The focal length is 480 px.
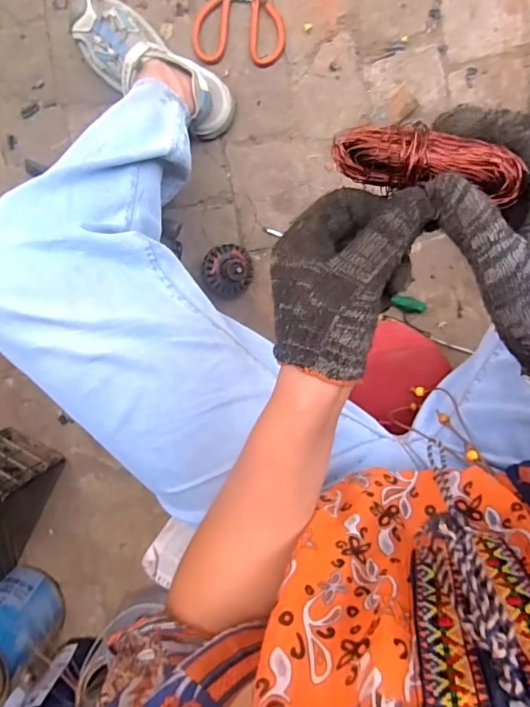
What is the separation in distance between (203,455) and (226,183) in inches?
18.78

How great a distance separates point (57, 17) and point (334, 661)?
0.893 metres

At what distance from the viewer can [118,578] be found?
870 millimetres

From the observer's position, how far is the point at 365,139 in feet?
0.804

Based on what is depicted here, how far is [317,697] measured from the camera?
0.230 m

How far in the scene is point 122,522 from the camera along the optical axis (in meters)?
0.865

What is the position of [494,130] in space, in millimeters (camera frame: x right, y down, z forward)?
(118, -115, 239)

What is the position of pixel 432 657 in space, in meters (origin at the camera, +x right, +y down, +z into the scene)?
(0.083, 0.150, 0.246)

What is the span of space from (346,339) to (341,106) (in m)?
0.583

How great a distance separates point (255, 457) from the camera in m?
0.299

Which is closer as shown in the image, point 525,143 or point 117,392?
point 525,143

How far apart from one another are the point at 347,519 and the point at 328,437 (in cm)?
7.9

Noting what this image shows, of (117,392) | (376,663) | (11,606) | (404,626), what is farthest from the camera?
(11,606)

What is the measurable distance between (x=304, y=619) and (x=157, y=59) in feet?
2.164

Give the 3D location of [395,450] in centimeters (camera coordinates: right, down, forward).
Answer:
(12.3, 9.1, 45.7)

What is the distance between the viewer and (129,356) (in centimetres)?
39.9

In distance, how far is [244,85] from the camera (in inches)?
28.06

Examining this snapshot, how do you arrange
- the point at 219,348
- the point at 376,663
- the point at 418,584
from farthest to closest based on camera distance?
1. the point at 219,348
2. the point at 418,584
3. the point at 376,663

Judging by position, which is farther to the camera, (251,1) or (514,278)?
(251,1)

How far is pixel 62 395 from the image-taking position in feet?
1.328

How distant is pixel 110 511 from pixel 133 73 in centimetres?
69.4

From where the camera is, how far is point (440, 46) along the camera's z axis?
0.681 metres

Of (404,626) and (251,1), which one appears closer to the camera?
(404,626)
